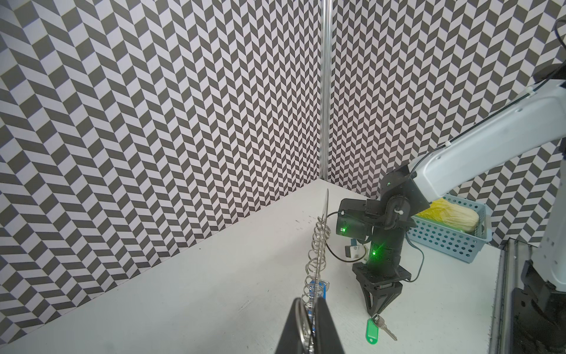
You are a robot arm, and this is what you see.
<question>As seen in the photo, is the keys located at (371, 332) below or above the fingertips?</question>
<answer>Below.</answer>
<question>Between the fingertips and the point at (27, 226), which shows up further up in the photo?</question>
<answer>The point at (27, 226).</answer>
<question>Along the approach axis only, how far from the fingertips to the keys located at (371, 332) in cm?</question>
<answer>16.8 centimetres.</answer>
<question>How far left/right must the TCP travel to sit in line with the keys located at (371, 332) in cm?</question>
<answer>Right 13.9 centimetres.</answer>
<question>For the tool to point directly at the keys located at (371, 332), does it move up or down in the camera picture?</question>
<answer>Down.</answer>
